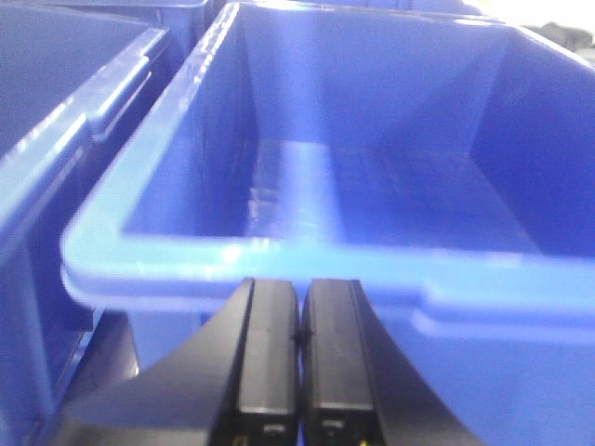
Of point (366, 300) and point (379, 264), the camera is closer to point (366, 300).
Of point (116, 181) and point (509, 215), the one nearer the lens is point (116, 181).
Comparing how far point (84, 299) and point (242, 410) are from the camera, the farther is point (84, 299).
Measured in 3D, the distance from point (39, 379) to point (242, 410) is 0.20 metres.
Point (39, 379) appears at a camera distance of 0.23 metres.
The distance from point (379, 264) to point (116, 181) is 0.11 metres.
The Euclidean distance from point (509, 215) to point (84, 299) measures 0.46 metres.
